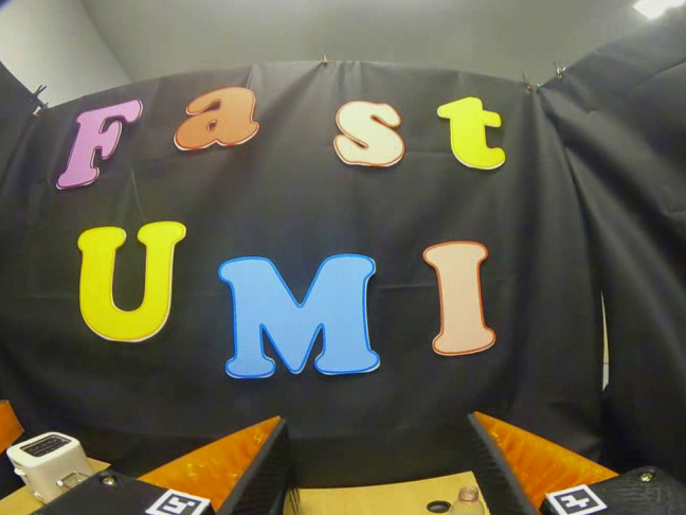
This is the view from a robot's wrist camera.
What's the camera depth reading for point (134,188) (centimeters)? 72.6 centimeters
distance from camera to point (183,127) (centimeters)? 77.1 centimeters
please estimate depth for point (128,362)
Give it in centimeters. 65.3 centimeters
